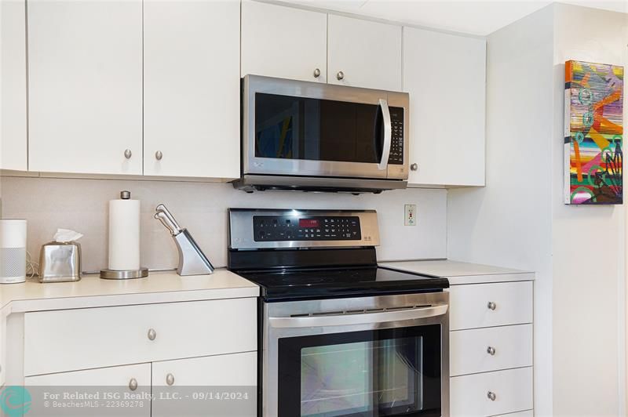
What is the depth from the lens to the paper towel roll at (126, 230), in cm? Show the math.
Edges: (124, 198), (123, 270)
Real size across the line of sight: about 27.7 cm
Apparent size = sqrt((124 - 123)^2 + (270 - 198)^2) = 72 px
Focal length: about 490 px
Depth = focal length * real size / apparent size = 490 * 27.7 / 72 = 188.5 cm
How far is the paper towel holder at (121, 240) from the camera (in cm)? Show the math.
Edges: (124, 190), (124, 279)
Real size across the line of sight: about 33.7 cm
Apparent size = 279 - 190 = 89 px
Depth = focal length * real size / apparent size = 490 * 33.7 / 89 = 185.5 cm
